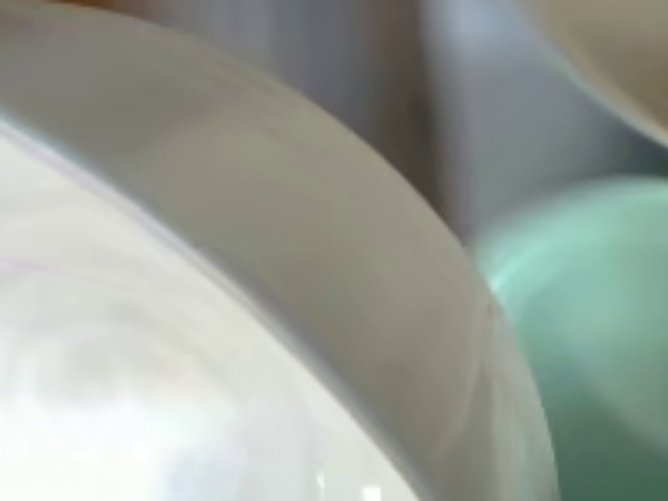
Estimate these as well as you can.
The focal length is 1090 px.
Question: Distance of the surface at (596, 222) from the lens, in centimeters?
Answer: Looks like 30.9 centimeters.

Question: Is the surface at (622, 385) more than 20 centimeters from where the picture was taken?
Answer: Yes

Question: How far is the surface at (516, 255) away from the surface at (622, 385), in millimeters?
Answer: I'd say 49 millimeters.

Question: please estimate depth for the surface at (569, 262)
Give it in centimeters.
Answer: I'd say 31.1 centimeters.

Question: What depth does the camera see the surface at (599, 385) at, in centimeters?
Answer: It's roughly 31.0 centimeters from the lens.

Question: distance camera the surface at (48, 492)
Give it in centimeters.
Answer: Depth: 13.2 centimeters.

